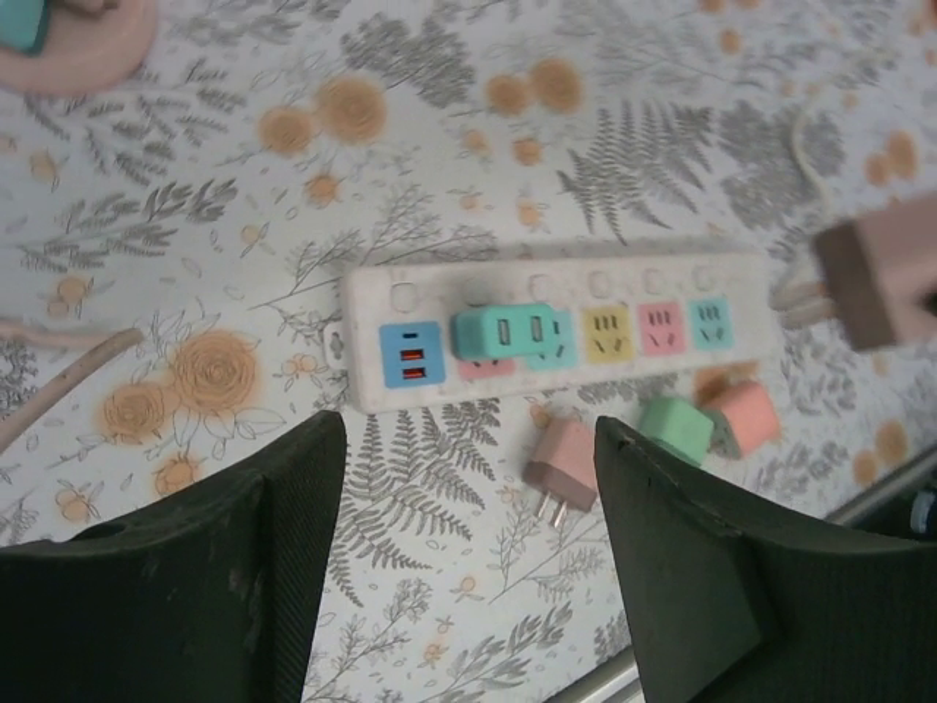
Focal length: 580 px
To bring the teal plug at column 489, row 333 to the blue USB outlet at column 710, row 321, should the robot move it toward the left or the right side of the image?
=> Right.
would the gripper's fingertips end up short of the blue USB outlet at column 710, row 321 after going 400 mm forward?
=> No.
